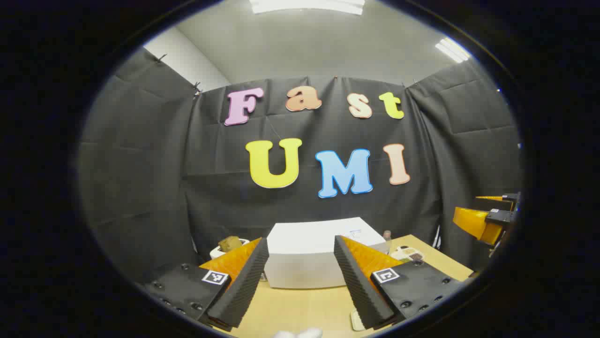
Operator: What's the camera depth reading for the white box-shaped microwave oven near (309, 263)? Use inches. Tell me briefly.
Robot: That's 16.7 in.
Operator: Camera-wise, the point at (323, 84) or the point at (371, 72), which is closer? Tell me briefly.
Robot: The point at (323, 84) is closer to the camera.
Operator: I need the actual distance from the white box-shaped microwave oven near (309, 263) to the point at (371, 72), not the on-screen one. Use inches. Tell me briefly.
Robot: That's roughly 100.1 in.
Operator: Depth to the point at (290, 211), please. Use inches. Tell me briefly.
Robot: Maybe 34.3 in.
